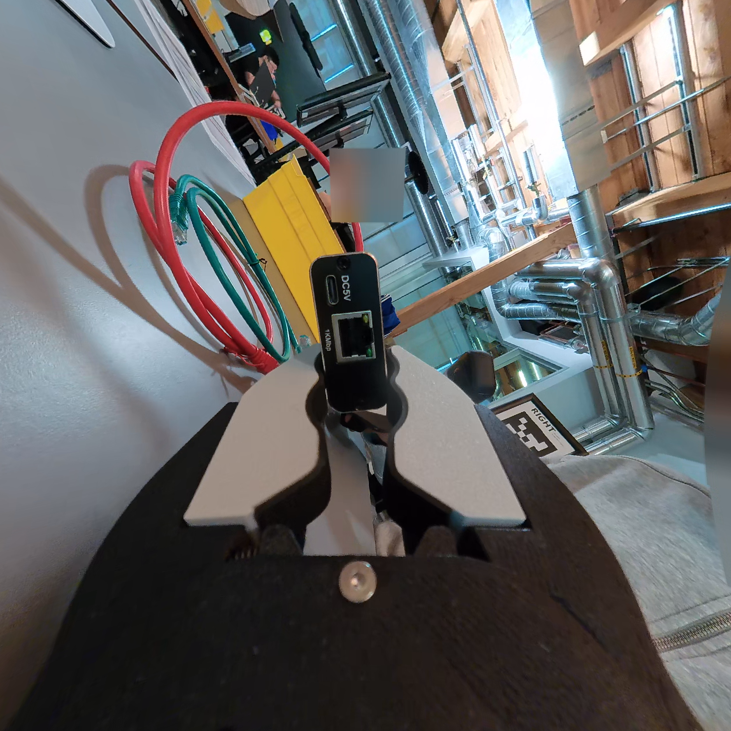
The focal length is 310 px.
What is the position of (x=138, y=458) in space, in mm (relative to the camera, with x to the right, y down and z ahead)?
(-79, 33, 108)

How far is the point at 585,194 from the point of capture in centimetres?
242.1

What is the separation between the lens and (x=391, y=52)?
177.35 inches

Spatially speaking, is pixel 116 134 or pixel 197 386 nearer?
pixel 197 386

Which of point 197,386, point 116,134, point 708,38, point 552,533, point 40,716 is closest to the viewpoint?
point 40,716

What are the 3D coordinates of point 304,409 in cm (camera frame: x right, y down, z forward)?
(-1.8, 1.3, 9.0)

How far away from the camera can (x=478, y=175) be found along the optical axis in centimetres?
460.4

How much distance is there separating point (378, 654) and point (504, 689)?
16 mm

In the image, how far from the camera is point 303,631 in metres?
0.044

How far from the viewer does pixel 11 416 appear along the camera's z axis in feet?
0.261

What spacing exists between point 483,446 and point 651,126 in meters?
3.819

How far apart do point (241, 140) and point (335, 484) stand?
4313mm

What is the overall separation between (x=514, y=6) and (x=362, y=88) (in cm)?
212.4

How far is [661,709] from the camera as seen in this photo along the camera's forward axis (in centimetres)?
4.1

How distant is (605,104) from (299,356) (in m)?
3.918

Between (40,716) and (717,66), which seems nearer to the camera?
(40,716)

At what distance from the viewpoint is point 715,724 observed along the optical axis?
7.56 inches

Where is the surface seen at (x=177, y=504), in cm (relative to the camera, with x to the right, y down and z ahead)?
(-3.9, 2.9, 6.5)

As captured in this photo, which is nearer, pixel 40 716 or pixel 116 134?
pixel 40 716

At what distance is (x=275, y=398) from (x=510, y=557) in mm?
70

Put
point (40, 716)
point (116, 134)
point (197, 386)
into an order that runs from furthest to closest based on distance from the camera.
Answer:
point (116, 134) > point (197, 386) > point (40, 716)

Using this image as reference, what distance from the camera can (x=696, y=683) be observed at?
20.8cm

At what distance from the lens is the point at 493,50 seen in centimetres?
362.5
